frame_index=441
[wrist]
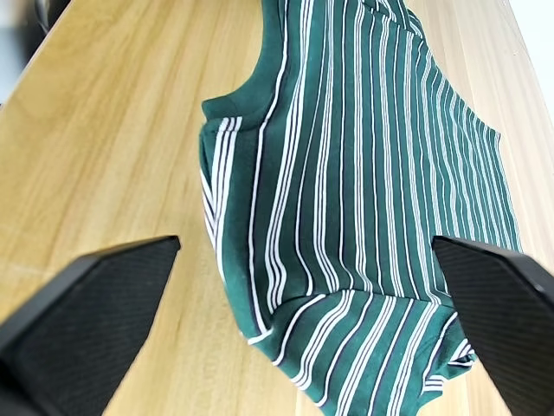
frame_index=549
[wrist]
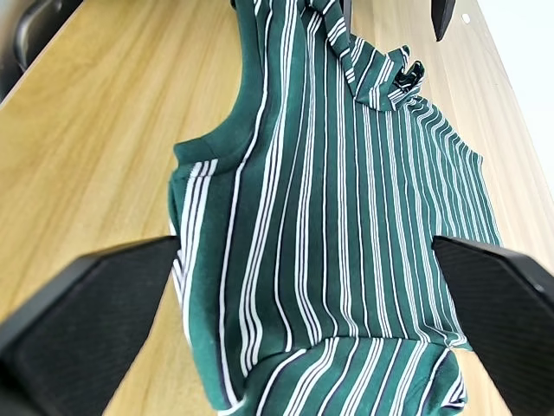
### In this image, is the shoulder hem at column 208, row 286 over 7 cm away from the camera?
Yes.

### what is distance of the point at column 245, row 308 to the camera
Somewhere near 15 cm.

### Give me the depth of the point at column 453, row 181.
Somewhere near 36 cm.

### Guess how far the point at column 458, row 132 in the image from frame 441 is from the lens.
The depth is 35 cm.

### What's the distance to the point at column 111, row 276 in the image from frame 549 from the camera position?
About 7 cm.

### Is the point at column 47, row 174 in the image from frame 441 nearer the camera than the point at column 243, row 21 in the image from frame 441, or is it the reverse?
The point at column 47, row 174 in the image from frame 441.

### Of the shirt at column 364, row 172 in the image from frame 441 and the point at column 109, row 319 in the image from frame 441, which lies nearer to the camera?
The point at column 109, row 319 in the image from frame 441, it seems.

